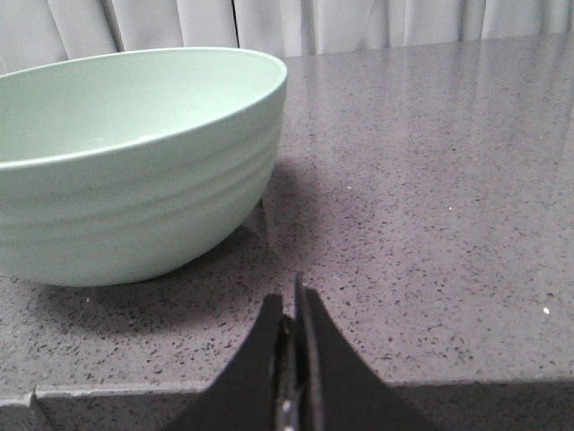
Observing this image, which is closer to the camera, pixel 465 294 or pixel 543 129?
pixel 465 294

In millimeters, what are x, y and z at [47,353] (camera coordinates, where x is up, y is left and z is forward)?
(-68, 109, 205)

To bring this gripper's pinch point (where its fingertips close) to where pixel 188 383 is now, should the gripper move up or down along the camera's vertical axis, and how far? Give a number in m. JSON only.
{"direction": "down", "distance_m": 0.042}

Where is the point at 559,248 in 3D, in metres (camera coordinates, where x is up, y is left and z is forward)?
(-0.023, -0.146, 0.237)

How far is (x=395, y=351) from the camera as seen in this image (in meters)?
0.19

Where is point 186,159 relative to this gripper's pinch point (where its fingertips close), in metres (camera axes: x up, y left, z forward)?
(0.049, 0.040, 0.053)

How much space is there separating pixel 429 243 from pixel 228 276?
0.11 metres

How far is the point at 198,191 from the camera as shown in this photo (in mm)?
184

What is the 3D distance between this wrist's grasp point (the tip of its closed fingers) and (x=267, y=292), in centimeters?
11.2

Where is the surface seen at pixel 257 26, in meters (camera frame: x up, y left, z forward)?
(0.284, 0.042, 0.707)

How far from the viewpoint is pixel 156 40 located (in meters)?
0.73

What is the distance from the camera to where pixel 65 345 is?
0.684ft

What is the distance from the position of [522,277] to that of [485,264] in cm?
1.8

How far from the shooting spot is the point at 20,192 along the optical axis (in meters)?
0.15

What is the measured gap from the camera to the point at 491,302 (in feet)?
0.68

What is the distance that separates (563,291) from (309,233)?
0.434 ft

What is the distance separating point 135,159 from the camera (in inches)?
6.16

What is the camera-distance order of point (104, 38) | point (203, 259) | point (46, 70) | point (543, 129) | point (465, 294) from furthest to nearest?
point (104, 38), point (543, 129), point (46, 70), point (203, 259), point (465, 294)

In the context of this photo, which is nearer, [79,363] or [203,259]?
[79,363]

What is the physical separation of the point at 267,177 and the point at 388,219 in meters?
0.09

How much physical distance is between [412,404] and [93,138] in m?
0.27

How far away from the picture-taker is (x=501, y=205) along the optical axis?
278 mm

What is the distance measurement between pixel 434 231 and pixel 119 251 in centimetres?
17.5

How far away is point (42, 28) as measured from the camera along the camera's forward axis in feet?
2.35

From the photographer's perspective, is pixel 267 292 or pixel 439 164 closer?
pixel 267 292

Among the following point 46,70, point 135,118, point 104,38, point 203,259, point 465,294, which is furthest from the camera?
point 104,38

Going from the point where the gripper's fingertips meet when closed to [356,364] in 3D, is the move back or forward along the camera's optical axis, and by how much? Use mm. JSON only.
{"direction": "back", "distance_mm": 38}
